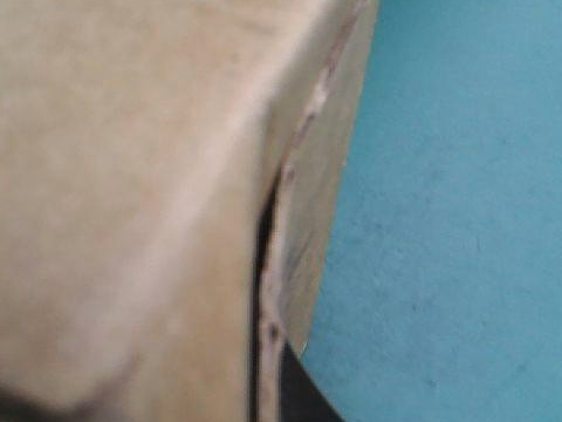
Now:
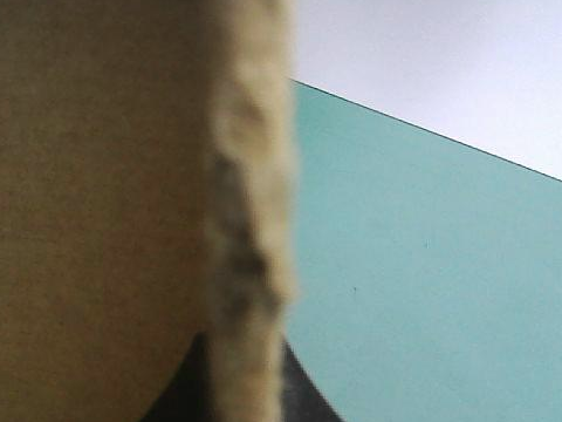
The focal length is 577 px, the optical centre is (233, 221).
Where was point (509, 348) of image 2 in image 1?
out of view
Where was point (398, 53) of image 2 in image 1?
out of view
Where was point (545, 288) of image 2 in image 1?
out of view
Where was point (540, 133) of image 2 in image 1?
out of view
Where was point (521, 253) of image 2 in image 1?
out of view
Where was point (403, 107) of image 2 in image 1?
out of view
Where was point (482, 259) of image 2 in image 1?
out of view
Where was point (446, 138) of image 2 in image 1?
out of view
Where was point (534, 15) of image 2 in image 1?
out of view
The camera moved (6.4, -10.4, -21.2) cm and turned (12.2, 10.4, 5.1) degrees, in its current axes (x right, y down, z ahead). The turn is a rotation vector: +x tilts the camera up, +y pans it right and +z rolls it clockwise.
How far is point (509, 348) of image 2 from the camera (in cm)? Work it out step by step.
Match in image 1: out of view, so can't triangulate
Estimated depth: about 51.1 cm
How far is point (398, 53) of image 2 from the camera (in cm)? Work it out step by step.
Match in image 1: out of view, so can't triangulate
Estimated depth: about 68.2 cm
